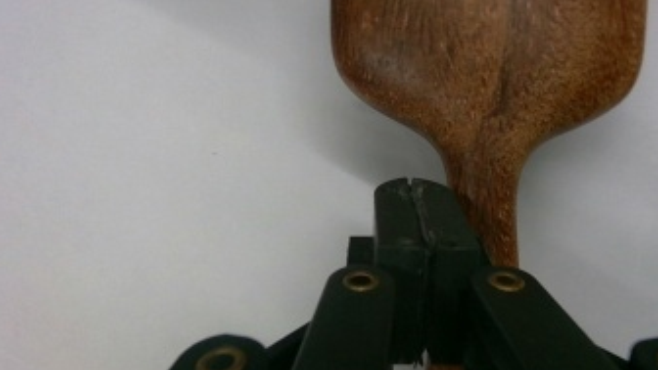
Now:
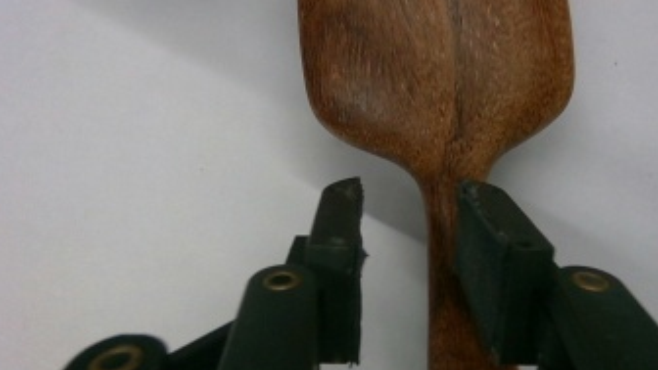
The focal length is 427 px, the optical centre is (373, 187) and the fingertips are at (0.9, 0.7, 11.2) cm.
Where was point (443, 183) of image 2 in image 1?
[473, 163]
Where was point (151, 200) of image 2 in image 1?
[157, 189]
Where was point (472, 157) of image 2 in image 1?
[511, 138]
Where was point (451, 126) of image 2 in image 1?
[492, 98]
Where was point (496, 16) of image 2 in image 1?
out of view
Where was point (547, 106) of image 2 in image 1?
[606, 91]
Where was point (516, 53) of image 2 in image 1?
[580, 24]
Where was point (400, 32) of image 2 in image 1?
out of view
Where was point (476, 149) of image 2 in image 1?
[517, 130]
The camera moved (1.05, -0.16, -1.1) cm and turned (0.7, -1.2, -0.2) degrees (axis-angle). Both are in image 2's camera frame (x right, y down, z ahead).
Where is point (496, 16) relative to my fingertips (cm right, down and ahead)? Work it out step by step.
Match in image 1: out of view, so can't triangulate
Depth ≈ 9.9 cm
Right of the camera = (x - centre x) · depth / focal length = (496 - 373) · 9.9 / 427 = 2.9 cm
Down from the camera = (y - centre y) · depth / focal length = (16 - 187) · 9.9 / 427 = -4.0 cm
Offset = (right, down, depth) - fingertips = (2.9, -4.0, 9.9) - (0.9, 0.7, 11.2) = (2.0, -4.7, -1.3) cm
Would the fingertips close on that exact spot? no
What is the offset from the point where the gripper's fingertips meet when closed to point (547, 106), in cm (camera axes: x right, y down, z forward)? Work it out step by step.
Match in image 1: (606, 91)
Lens distortion: small
Corrected for the turn = (606, 91) rotated by (-0.7, 1.2, 0.2) degrees = (617, 96)
Disparity in x = 617 - 547 = 70 px
Pixels from centre = 617 - 373 = 244 px
Depth = (focal length · move right - pixels from centre · move ahead) / disparity = (427 · 1.05 - 244 · (-1.1)) / 70 = (448.35 - (-268.4)) / 70 = 716.75 / 70 = 10.2 cm
Right of the camera = (x - centre x) · depth / focal length = (547 - 373) · 10.2 / 427 = 4.2 cm
Down from the camera = (y - centre y) · depth / focal length = (106 - 187) · 10.2 / 427 = -1.9 cm
Offset = (right, down, depth) - fingertips = (4.2, -1.9, 10.2) - (0.9, 0.7, 11.2) = (3.3, -2.6, -1.0) cm
Would the fingertips close on that exact spot? no
